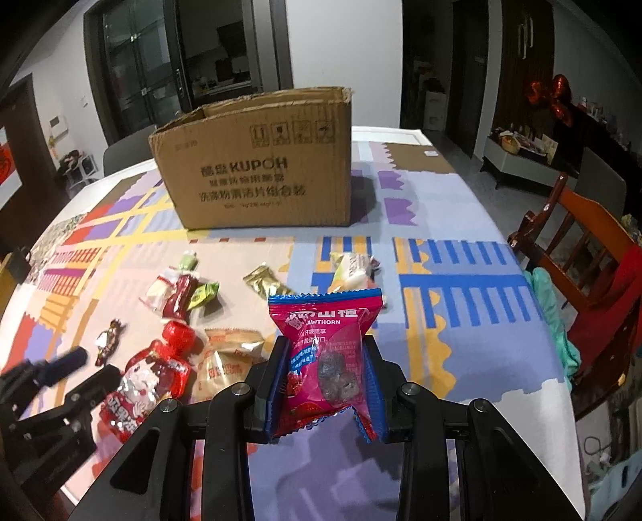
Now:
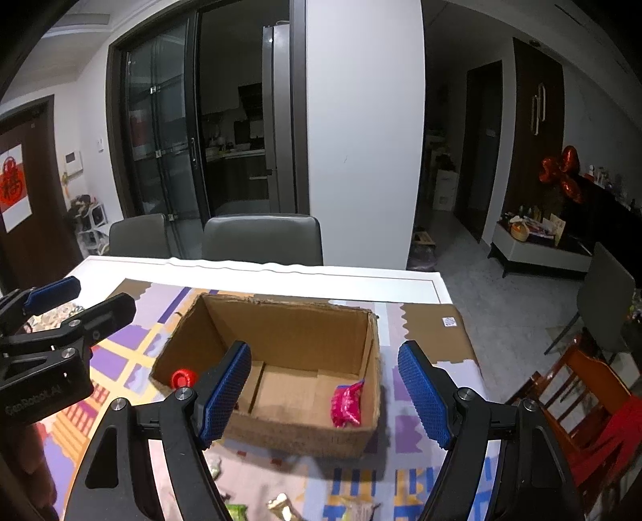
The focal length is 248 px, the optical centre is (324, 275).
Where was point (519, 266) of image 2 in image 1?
[512, 180]
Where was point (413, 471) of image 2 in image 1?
[413, 240]
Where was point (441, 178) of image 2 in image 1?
[430, 99]
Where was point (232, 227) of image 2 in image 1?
hidden
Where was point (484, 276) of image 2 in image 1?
[476, 186]
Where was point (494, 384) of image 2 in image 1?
hidden
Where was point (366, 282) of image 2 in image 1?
hidden
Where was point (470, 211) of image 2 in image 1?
[460, 130]
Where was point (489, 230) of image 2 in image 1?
[480, 145]
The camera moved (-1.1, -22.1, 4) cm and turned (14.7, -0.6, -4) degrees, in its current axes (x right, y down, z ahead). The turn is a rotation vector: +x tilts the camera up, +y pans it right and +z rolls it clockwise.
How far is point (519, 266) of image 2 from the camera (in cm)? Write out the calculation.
In image 1: (512, 180)
Lens distortion: too large to triangulate
Depth ≈ 184.2 cm
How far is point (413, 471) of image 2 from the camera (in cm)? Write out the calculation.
In image 1: (413, 240)
Lens distortion: too large to triangulate
Depth ≈ 23.5 cm
